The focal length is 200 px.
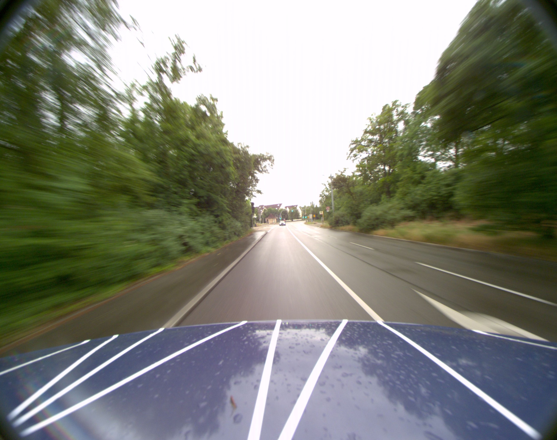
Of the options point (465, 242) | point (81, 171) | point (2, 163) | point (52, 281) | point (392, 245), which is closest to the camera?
point (52, 281)

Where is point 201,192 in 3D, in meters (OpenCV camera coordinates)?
(-4.83, -1.81, 12.13)

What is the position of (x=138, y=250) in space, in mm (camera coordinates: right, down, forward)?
(-3830, 758, 5291)

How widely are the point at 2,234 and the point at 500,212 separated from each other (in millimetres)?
13636

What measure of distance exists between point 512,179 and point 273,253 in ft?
30.2

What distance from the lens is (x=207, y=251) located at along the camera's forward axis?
977 cm

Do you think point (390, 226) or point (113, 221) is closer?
point (113, 221)

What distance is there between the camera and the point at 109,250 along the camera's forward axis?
4669 mm

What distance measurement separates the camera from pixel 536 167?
5.90 metres

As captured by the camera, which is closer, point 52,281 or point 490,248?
point 52,281

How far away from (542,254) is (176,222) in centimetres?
1316

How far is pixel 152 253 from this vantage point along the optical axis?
5.88m

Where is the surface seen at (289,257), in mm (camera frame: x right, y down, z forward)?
(447, 1572, 8812)

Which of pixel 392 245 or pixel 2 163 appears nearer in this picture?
pixel 2 163

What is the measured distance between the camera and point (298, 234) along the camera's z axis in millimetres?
22379

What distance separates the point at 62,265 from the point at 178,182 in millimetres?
7492

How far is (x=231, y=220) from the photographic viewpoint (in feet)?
55.9

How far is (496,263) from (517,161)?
3.49 metres

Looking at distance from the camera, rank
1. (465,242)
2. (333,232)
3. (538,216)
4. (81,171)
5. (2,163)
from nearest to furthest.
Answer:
(81,171) → (2,163) → (538,216) → (465,242) → (333,232)

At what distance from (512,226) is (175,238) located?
37.2 ft

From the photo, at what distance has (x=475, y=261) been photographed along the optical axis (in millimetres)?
7626

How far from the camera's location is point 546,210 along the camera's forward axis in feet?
19.5

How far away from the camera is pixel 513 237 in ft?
26.3
